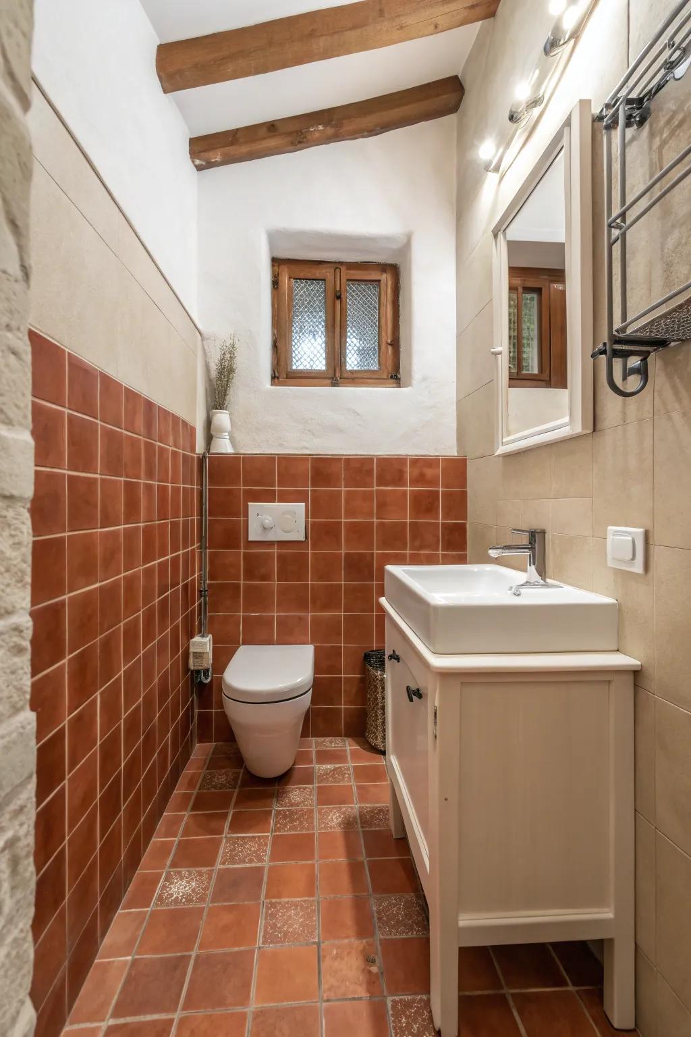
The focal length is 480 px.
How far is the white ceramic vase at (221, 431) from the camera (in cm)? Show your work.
Edges: (221, 410), (221, 454)
Actual span: about 20.5 cm
Span in the image = 454 - 410 = 44 px
Depth = focal length * actual span / span in the image = 480 * 20.5 / 44 = 223.6 cm
